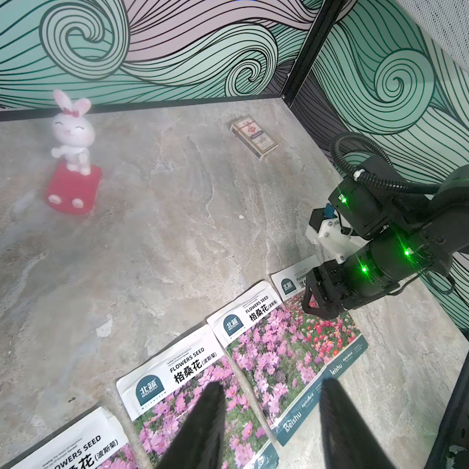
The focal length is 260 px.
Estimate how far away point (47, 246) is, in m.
0.309
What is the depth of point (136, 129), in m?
0.438
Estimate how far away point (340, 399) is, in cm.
8.1
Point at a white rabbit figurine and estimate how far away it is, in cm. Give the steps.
Position in the image: (72, 129)
Opposite edges: (70, 170), (74, 103)
Span in pixels = √((74 - 70)² + (170 - 103)²) = 67 px
True span ≈ 8.4 cm
Depth = focal length · true span / span in pixels = 260 · 8.4 / 67 = 32.6 cm
